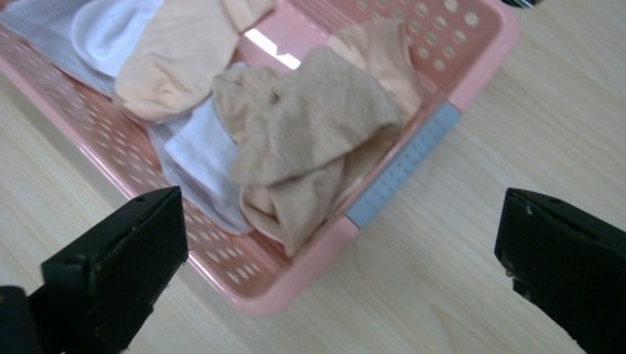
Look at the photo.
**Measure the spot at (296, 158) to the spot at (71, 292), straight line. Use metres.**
0.151 metres.

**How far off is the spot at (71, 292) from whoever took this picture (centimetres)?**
5.4 centimetres.

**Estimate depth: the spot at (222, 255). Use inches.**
6.9 inches.

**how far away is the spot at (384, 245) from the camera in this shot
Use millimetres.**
229 millimetres.

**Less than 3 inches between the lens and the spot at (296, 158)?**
No.

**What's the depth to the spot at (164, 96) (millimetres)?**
234 millimetres.

